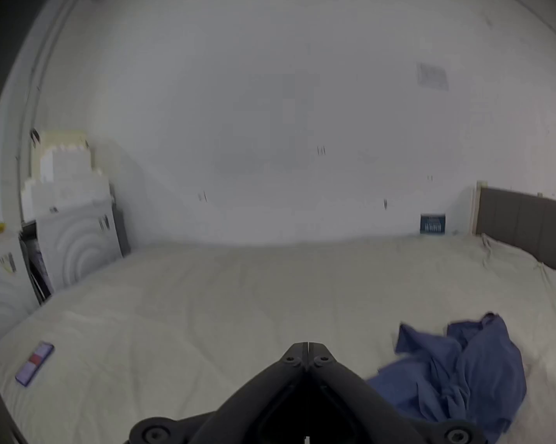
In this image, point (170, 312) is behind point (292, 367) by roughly 43.1 cm.
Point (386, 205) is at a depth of 107.7 cm.
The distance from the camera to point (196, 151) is 113.8 cm.
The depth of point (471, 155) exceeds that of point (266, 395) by 88.3 cm.
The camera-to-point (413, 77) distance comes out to 91.4 cm.
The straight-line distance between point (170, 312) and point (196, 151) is 89.8 cm.
